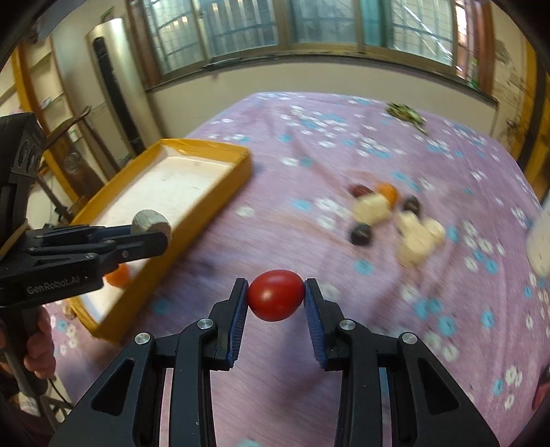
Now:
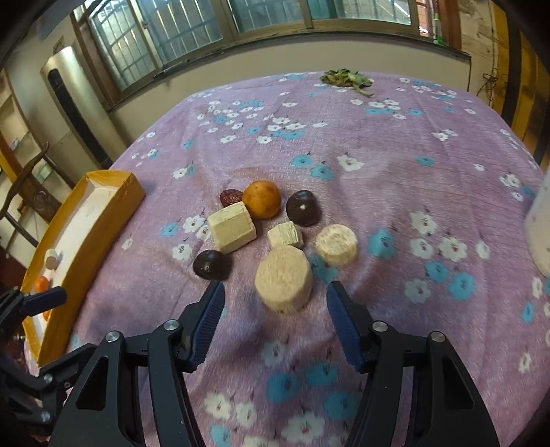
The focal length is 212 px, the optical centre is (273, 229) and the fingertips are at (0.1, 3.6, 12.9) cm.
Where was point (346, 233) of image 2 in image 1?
[438, 225]
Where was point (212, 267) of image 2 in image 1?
[369, 234]
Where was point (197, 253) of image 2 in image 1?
[342, 225]
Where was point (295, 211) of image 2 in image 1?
[410, 207]
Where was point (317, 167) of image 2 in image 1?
[410, 182]
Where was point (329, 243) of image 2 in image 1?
[431, 228]
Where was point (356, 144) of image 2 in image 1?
[426, 171]
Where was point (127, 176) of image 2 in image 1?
[245, 151]
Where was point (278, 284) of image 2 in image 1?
[420, 245]
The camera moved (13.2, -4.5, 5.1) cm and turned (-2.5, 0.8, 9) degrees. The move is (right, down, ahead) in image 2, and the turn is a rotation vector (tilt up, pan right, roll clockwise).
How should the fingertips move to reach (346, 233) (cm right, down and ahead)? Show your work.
Match in image 1: (438, 225)
Lens distortion: too large to triangulate
Depth by eye ≈ 13.8 cm
Right of the camera ≈ 5.0 cm
Down from the camera ≈ 0.3 cm
From the fingertips = (right, down, depth) - fingertips = (5.0, 0.3, 13.8) - (0.1, 3.6, 12.9) = (4.9, -3.3, 0.9) cm
Between the fingers? no
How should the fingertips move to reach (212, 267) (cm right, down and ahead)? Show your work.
Match in image 1: (369, 234)
Lens distortion: too large to triangulate
Depth by eye ≈ 14.2 cm
Right of the camera ≈ -4.3 cm
Down from the camera ≈ 2.7 cm
From the fingertips = (right, down, depth) - fingertips = (-4.3, 2.7, 14.2) - (0.1, 3.6, 12.9) = (-4.4, -0.9, 1.3) cm
Between the fingers? maybe
